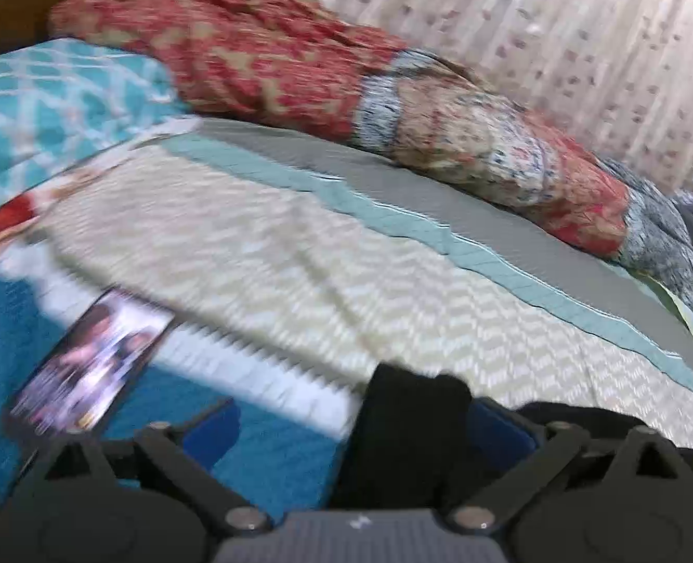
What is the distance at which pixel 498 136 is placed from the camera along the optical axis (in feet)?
2.235

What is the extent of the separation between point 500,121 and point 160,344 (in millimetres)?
799

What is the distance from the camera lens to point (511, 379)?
0.354 m

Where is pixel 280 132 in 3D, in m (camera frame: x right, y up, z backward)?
(-0.111, 0.253, -0.617)

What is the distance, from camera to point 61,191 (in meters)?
0.349

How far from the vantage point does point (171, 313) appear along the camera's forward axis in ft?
0.917

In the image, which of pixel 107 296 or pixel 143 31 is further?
pixel 143 31

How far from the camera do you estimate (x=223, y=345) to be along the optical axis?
10.71 inches

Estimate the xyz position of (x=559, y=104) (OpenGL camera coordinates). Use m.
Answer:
(0.730, 0.635, -1.111)

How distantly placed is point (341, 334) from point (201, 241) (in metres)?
0.165

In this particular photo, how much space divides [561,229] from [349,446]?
68.4cm

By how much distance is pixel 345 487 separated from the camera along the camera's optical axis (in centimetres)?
20.6

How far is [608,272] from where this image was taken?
2.286 feet

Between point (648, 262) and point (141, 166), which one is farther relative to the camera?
point (648, 262)

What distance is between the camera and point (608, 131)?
1111mm

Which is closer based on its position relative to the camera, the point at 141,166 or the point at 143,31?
the point at 141,166

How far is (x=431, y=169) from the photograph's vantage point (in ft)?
2.224

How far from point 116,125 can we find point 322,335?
0.453m

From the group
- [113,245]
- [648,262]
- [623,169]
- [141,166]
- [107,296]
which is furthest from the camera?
[623,169]

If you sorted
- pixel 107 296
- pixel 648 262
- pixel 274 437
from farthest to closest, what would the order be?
pixel 648 262 → pixel 107 296 → pixel 274 437

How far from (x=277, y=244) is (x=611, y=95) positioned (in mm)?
1346

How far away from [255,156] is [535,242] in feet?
1.660

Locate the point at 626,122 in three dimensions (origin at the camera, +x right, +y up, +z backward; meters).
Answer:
(1.011, 0.610, -1.066)
